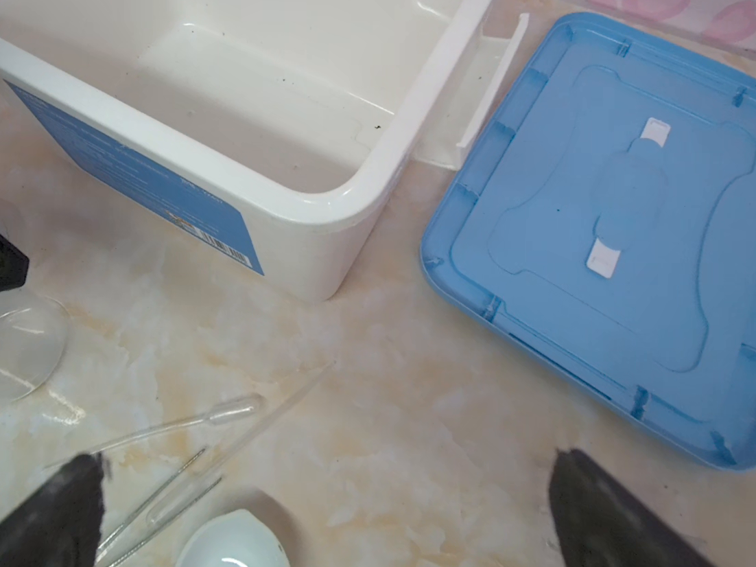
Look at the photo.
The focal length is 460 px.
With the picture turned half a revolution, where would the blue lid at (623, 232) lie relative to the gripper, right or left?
left
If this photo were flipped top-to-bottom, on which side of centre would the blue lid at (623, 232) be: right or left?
right
